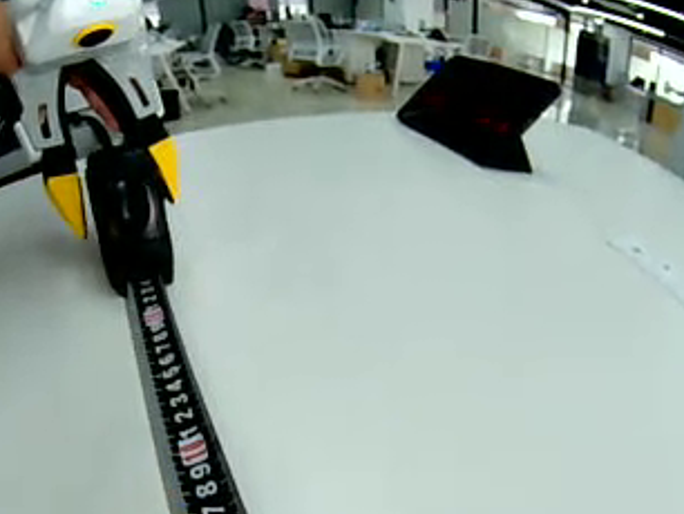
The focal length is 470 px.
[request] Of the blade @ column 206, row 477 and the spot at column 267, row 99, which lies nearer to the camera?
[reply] blade @ column 206, row 477
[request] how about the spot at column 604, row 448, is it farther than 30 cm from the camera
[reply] No
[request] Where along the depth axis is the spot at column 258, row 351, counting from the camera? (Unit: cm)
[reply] 23.3
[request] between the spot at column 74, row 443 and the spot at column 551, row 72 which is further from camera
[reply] spot at column 551, row 72
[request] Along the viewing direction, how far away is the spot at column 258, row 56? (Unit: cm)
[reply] 480.0
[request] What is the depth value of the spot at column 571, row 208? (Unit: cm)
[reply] 44.9
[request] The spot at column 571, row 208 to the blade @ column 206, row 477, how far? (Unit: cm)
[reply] 43.2
